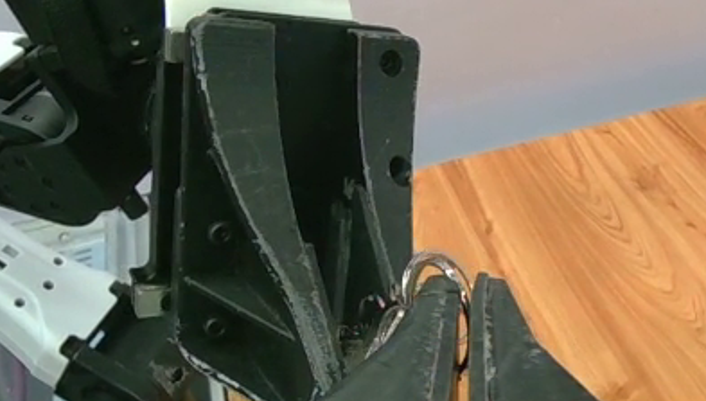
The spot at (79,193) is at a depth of 32.9 cm.
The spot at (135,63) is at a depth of 29.6 cm.
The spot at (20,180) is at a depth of 34.0 cm.
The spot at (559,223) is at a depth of 71.3 cm.
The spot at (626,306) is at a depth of 63.0 cm.
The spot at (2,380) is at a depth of 66.6 cm.
